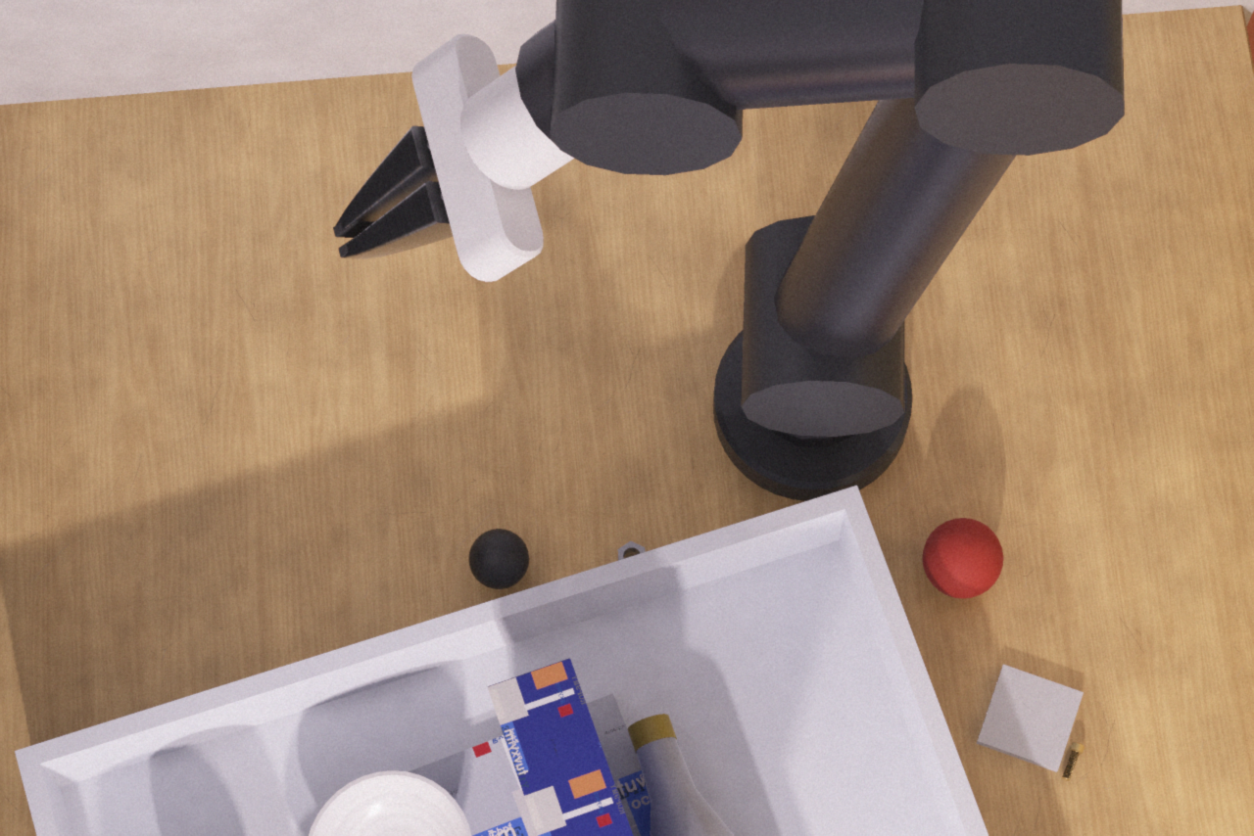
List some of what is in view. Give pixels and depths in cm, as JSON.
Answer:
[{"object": "tile", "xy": [1030, 718], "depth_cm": 202.0}]

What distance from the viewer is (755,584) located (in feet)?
6.753

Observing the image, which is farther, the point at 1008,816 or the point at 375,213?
the point at 1008,816

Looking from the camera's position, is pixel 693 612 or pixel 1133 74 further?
pixel 1133 74

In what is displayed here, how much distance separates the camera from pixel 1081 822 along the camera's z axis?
2.002 meters

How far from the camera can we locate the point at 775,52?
1.566 meters

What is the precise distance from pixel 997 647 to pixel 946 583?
66 millimetres

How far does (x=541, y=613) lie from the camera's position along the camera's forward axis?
1997mm

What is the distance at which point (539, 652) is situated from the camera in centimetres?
204.2

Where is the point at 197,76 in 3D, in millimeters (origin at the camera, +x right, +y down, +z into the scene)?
(-323, -256, 2178)

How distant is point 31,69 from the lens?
7.038 feet

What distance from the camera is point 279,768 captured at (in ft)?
6.609

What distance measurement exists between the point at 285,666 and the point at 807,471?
39.2 cm

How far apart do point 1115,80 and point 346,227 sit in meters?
0.558

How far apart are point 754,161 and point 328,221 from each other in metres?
0.322

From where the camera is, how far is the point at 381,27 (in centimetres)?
213.1

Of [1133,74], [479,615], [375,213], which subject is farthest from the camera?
[1133,74]

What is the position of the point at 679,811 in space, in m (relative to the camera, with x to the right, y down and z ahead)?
(0.035, 0.263, 1.941)
